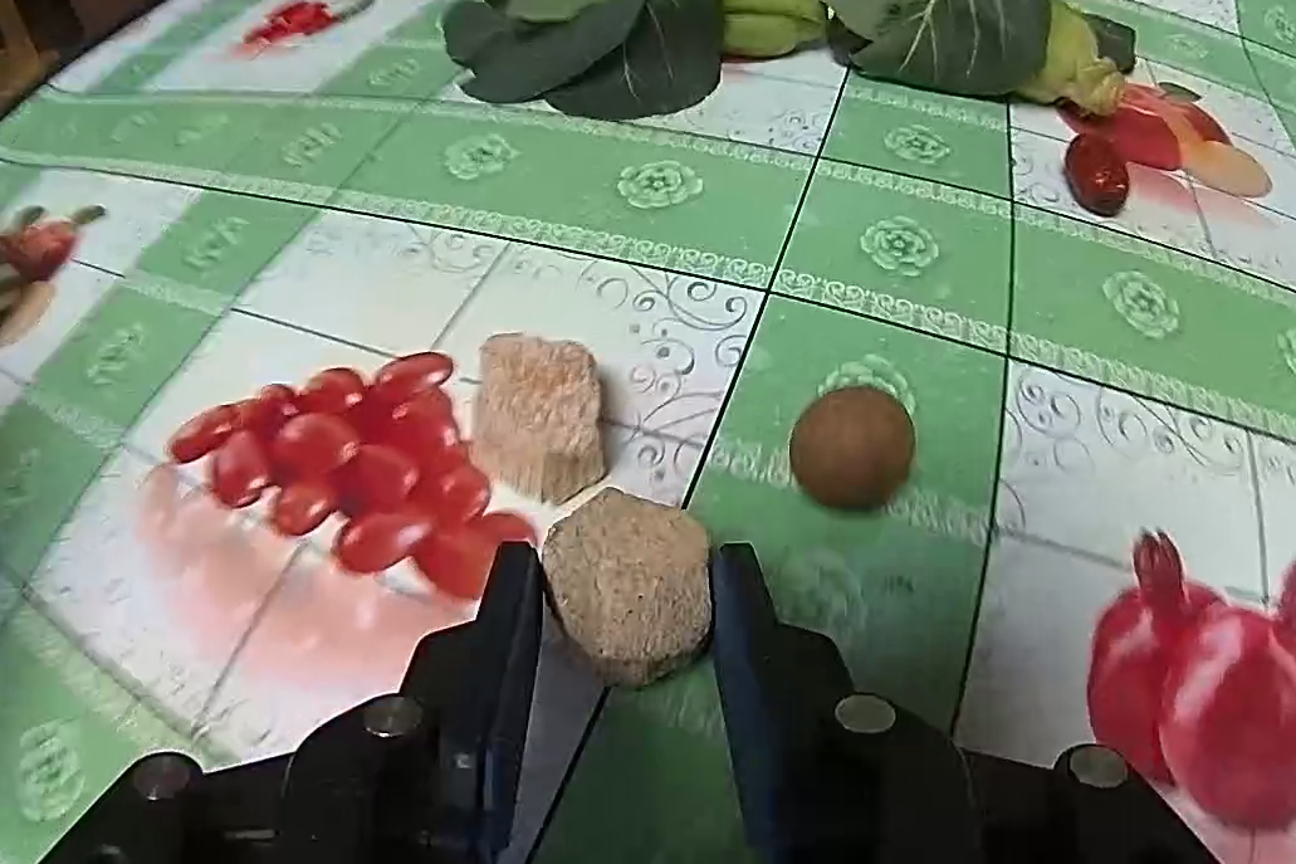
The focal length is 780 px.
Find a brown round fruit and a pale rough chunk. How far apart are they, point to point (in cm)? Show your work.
Brown round fruit: at (851, 442), depth ~ 12.9 cm
Pale rough chunk: at (627, 560), depth ~ 11.8 cm
Difference in the image plane ~ 4.3 cm
Depth difference = 12.9 - 11.8 = 1.1 cm
Straight-line distance = sqrt(difference in the image plane**2 + depth difference**2) = sqrt(4.3**2 + 1.1**2) = 4.4 cm
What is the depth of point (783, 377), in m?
0.163
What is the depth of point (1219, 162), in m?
0.208
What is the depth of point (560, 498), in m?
0.147
